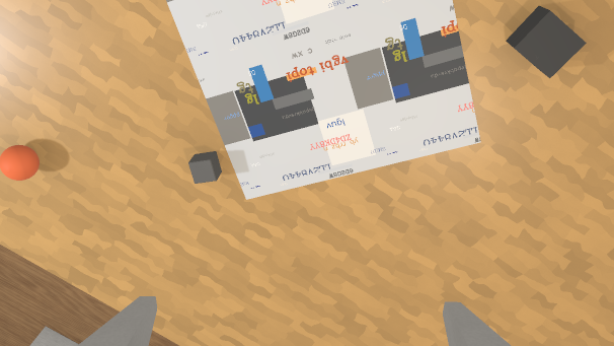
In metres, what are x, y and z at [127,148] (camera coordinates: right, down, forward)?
(-0.161, -0.022, 0.468)

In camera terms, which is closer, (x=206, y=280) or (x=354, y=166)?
(x=354, y=166)

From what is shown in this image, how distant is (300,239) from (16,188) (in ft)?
0.90

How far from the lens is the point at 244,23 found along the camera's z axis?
0.41m

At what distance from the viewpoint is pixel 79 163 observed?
0.48m

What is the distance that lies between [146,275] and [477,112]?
35.1 centimetres

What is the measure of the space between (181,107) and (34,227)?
207 mm

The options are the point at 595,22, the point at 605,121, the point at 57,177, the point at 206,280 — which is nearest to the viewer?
the point at 595,22

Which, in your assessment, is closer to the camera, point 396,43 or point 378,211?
point 396,43

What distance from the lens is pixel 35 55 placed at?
0.44 meters

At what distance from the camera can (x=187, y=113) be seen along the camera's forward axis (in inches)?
17.62

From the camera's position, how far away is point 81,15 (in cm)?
42.1

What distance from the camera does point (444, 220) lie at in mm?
468

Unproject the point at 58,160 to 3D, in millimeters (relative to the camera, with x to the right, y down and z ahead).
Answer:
(-229, -11, 480)

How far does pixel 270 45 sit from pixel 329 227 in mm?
173

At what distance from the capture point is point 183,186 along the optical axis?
47.8 centimetres

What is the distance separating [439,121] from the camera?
0.43 metres
